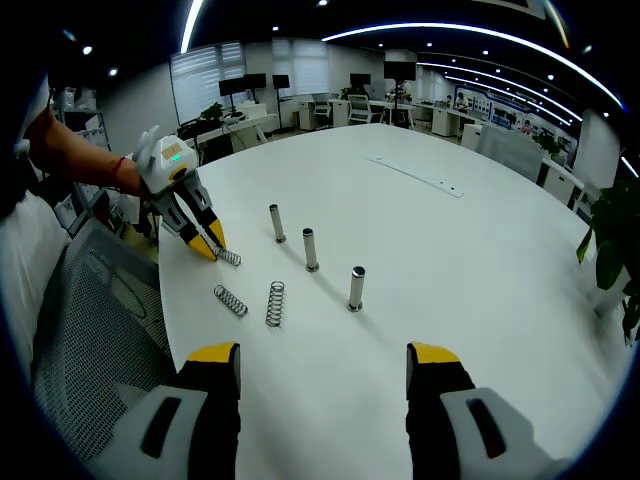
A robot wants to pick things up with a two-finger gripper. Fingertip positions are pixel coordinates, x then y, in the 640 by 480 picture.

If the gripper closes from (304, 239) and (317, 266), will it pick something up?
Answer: Yes

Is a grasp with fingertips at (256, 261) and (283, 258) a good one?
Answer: No

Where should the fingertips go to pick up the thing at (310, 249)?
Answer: [[304, 264], [316, 241]]

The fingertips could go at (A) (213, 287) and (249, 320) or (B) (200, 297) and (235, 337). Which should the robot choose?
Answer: A

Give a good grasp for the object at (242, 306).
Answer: [[214, 285], [253, 319]]

